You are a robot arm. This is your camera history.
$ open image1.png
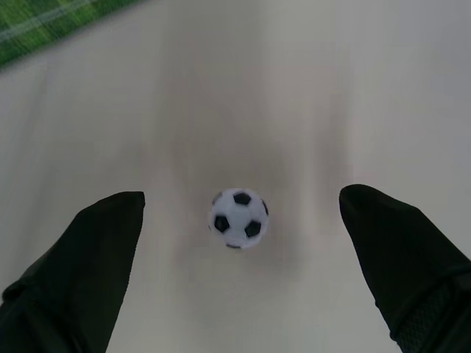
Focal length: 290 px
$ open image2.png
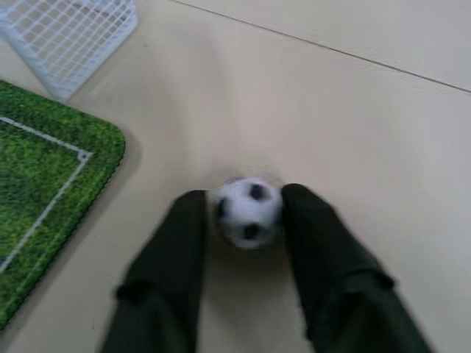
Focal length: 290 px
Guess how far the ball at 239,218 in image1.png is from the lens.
Around 99 mm.
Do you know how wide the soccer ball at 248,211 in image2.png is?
Roughly 21 mm.
